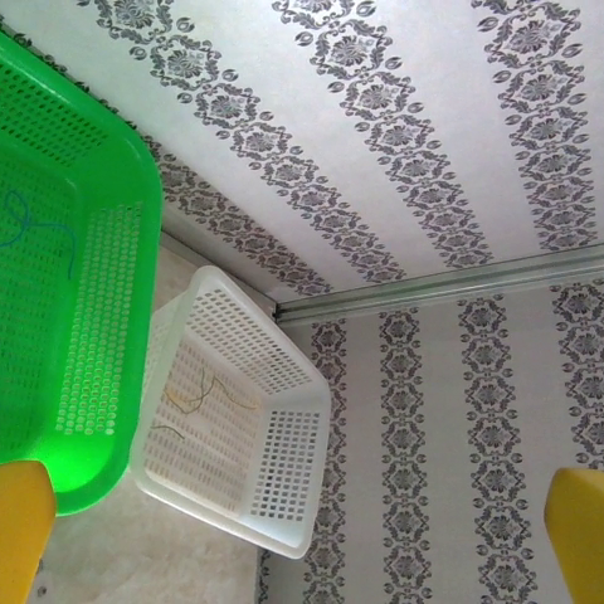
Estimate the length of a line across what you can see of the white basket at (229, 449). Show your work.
Physical size ≈ 26.8 cm
Opposite edges: (217, 526), (252, 302)
Size in the image = √((252 - 217)² + (526 - 302)²) = 227 px
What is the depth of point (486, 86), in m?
0.447
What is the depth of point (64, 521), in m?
0.490
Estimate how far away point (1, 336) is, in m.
0.458
